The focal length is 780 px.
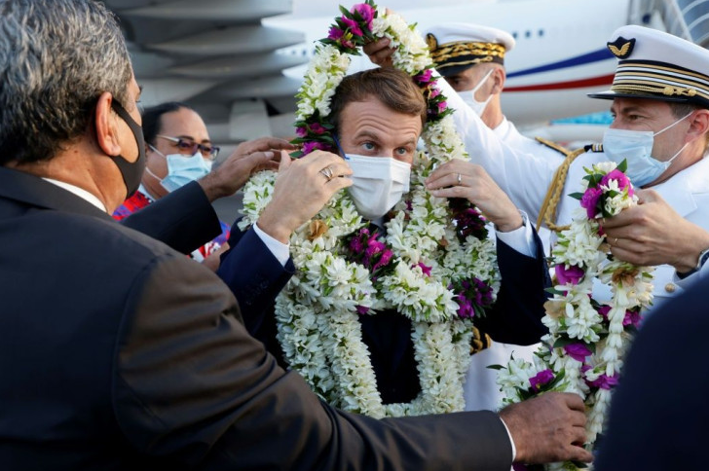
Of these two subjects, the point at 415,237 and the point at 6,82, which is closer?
the point at 6,82

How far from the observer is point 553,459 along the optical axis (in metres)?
1.86

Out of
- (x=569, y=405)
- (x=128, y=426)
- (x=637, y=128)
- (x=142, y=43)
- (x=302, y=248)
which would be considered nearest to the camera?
(x=128, y=426)

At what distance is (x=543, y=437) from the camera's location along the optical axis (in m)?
1.84

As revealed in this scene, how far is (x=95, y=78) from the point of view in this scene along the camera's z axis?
5.05 feet

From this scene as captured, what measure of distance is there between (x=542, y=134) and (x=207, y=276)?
25520 millimetres

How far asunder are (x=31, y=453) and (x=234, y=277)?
2.82 feet

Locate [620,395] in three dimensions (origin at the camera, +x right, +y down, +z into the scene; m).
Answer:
(0.28, 0.17, 0.82)

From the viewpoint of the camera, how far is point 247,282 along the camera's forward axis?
2.12m

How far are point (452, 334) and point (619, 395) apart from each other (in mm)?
1663

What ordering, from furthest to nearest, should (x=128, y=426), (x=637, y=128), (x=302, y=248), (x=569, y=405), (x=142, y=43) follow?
1. (x=142, y=43)
2. (x=637, y=128)
3. (x=302, y=248)
4. (x=569, y=405)
5. (x=128, y=426)

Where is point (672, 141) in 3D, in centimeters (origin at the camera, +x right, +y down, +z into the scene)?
(114, -34, 279)

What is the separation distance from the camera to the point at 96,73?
1538 millimetres

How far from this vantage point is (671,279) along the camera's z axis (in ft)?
8.11

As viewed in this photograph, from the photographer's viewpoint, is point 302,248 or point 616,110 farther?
point 616,110

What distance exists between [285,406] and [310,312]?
2.95ft

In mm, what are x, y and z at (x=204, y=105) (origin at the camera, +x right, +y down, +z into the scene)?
(-3475, -3003, 17946)

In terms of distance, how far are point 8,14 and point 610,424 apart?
1.29 m

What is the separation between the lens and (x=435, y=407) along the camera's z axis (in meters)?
2.35

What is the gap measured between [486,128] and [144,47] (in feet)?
46.2

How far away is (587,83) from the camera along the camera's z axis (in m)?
15.7

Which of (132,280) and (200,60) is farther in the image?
(200,60)

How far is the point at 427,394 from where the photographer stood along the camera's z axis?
7.77 feet
